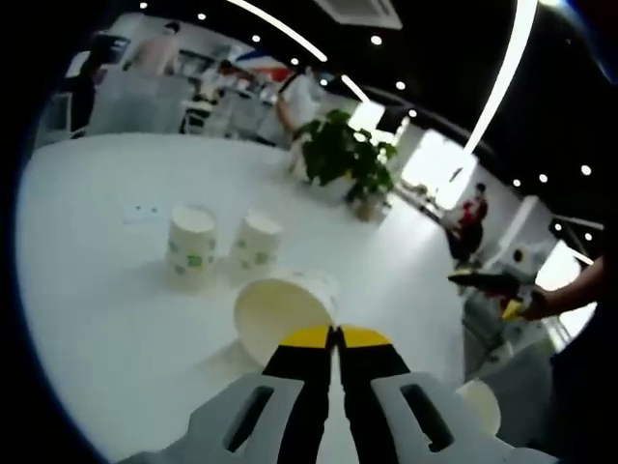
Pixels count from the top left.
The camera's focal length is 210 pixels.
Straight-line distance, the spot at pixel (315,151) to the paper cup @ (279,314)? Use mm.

About 593 mm.

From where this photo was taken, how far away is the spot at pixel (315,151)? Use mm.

Roughly 614 mm from the viewpoint.

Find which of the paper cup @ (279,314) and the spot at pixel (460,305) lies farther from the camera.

The spot at pixel (460,305), by depth.

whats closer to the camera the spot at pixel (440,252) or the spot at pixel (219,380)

The spot at pixel (219,380), by the look of it.

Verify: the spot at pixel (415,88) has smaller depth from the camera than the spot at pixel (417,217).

Nope

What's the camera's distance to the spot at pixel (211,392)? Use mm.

Close to 119 mm.

